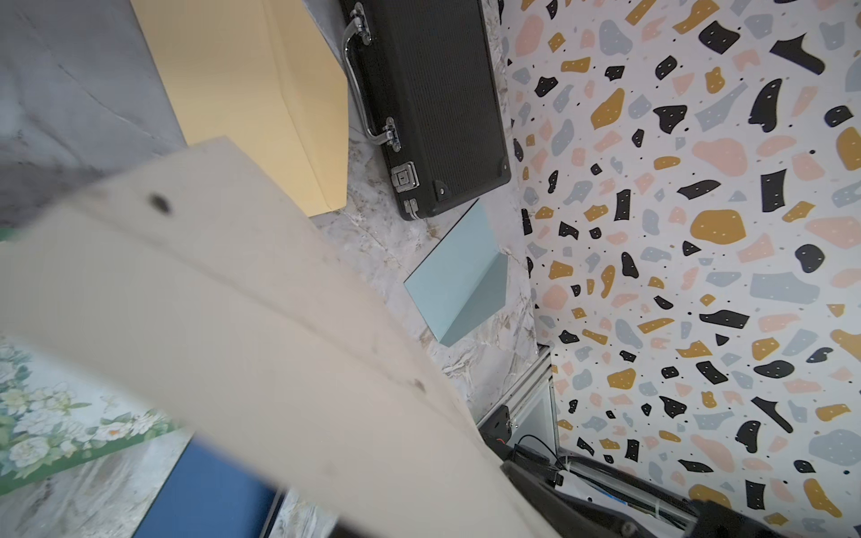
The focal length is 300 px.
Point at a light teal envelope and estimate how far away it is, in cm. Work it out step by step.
Pixel: (461, 275)
Edges: (438, 243), (492, 315)
Size in the image = sqrt((492 - 438)^2 + (315 - 243)^2) = 90 px
Physical size ≈ 13.6 cm
Distance = focal length * physical size / size in the image = 300 * 13.6 / 90 = 45.3 cm
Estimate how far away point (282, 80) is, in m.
0.292
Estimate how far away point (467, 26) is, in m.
0.390
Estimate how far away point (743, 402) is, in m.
0.515
